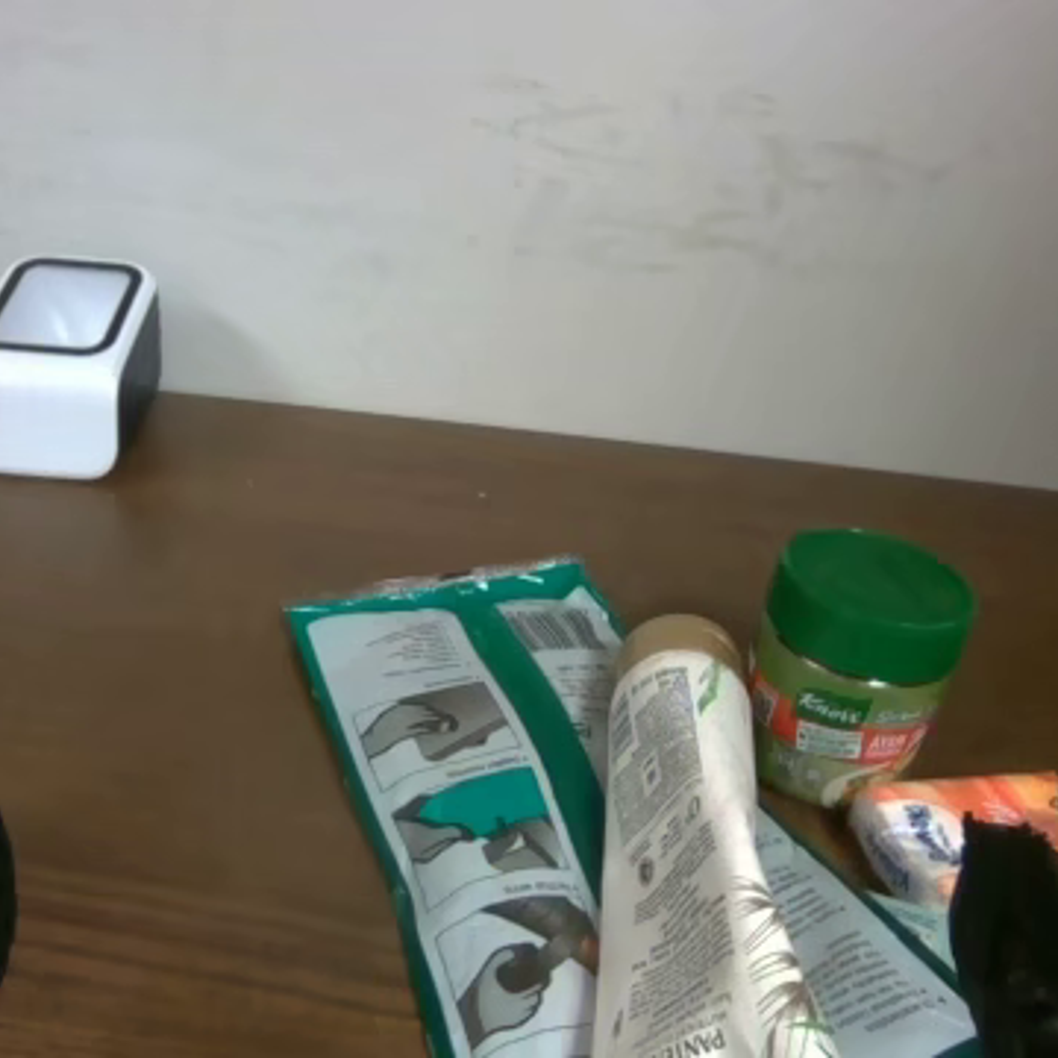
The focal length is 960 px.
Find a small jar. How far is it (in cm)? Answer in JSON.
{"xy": [868, 618], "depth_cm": 30.5}
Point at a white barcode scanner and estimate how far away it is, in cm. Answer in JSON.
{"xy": [51, 380], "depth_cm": 49.1}
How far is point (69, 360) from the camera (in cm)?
49.7
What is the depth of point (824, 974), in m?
0.252
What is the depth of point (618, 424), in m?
0.623
